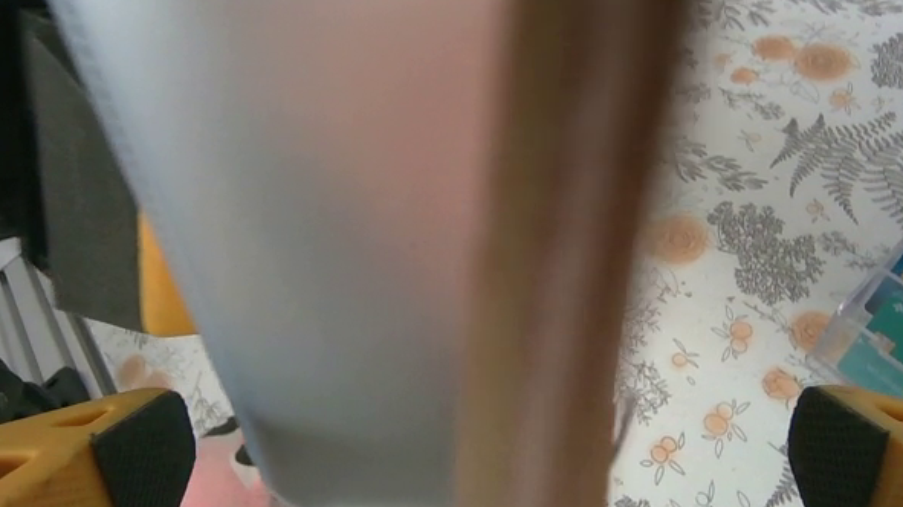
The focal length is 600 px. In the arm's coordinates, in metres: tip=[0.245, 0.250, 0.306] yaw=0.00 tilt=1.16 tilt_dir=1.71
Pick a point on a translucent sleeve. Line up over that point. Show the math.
Translucent sleeve: pixel (303, 185)
Going straight down, the gripper lands: below the picture
Gap right in the picture ≈ -0.013 m
Gap up in the picture ≈ 0.020 m
Picture right, in the arm's axes = (cos(yaw), sin(yaw)) = (cos(0.00), sin(0.00)) = (1.000, 0.000)
Picture up, in the arm's axes = (-sin(yaw), cos(yaw)) = (0.000, 1.000)
Move = gap right × picture right + gap up × picture up = -0.013 × (1.000, 0.000) + 0.020 × (0.000, 1.000) = (-0.013, 0.020) m
New position = tip + move = (0.245, 0.250) + (-0.013, 0.020) = (0.232, 0.270) m
Distance to move = √((-0.013)² + 0.020²) = 0.024 m
Already lined up (within 0.02 m)? 0.024 ≥ 0.02, so no
